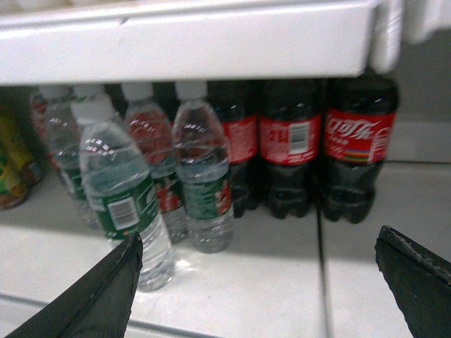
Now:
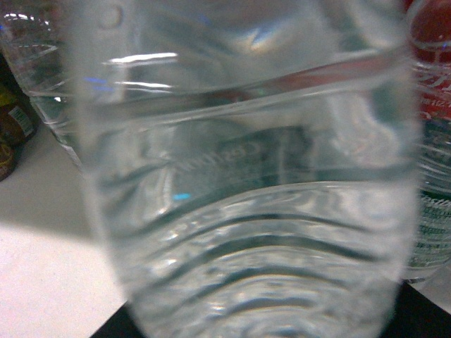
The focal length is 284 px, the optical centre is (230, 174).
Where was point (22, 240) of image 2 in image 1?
[29, 235]
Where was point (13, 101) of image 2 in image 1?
[33, 159]
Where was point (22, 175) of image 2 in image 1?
[31, 203]
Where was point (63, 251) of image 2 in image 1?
[54, 238]
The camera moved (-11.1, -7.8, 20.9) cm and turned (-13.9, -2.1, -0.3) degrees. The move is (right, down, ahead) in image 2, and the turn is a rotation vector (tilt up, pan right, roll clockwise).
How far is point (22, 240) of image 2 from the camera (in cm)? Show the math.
Match in image 1: (29, 235)
Lens distortion: small
Without the rotation = (29, 235) rotated by (13.9, 2.1, 0.3) degrees = (48, 164)
Shift in y = 164 - 240 = -76 px
Pixels from centre = 164 - 174 = -10 px
Depth = (focal length × move down - pixels from centre × move ahead) / shift = (284 × (-7.8) - (-10) × 20.9) / (-76) = (-2215.2 - (-209)) / (-76) = -2006.2 / (-76) = 26.4 cm
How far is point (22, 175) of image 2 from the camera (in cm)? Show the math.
Match in image 1: (31, 203)
Lens distortion: small
Without the rotation = (31, 203) rotated by (13.9, 2.1, 0.3) degrees = (45, 133)
Shift in y = 133 - 175 = -42 px
Pixels from centre = 133 - 174 = -41 px
Depth = (focal length × move down - pixels from centre × move ahead) / shift = (284 × (-7.8) - (-41) × 20.9) / (-42) = (-2215.2 - (-856.9)) / (-42) = -1358.3 / (-42) = 32.3 cm
